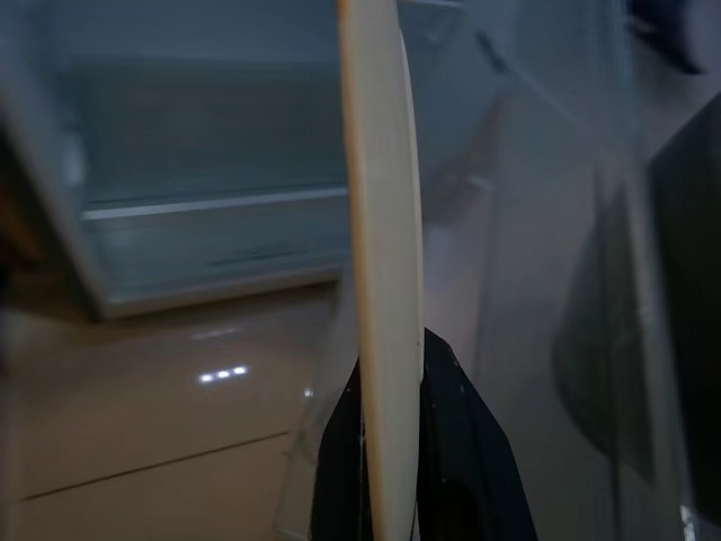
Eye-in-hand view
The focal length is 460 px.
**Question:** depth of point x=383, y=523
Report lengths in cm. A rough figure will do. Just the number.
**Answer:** 6

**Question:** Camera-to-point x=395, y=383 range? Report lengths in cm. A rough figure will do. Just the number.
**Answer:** 6

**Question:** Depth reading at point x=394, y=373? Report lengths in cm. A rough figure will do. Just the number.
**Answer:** 6

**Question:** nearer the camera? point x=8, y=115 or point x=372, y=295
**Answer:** point x=372, y=295

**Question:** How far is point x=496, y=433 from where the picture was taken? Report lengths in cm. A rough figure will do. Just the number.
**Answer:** 7

